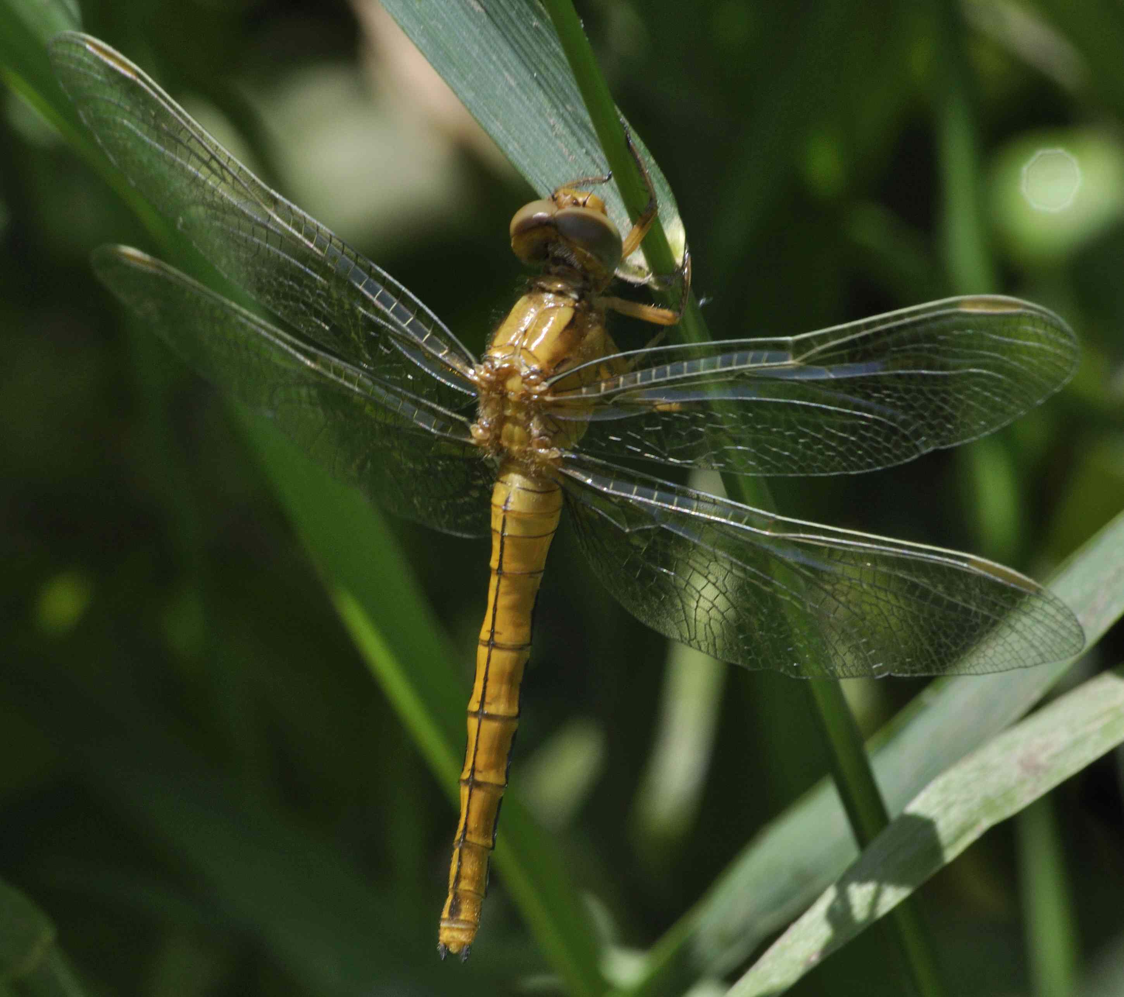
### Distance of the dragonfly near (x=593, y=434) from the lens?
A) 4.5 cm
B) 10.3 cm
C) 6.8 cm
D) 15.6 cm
B) 10.3 cm

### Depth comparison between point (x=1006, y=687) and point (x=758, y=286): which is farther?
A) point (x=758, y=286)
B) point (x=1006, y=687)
A) point (x=758, y=286)

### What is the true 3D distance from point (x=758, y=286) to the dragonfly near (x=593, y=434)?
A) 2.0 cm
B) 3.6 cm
B) 3.6 cm

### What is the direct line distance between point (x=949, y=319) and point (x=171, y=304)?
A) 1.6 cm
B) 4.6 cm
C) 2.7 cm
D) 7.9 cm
B) 4.6 cm

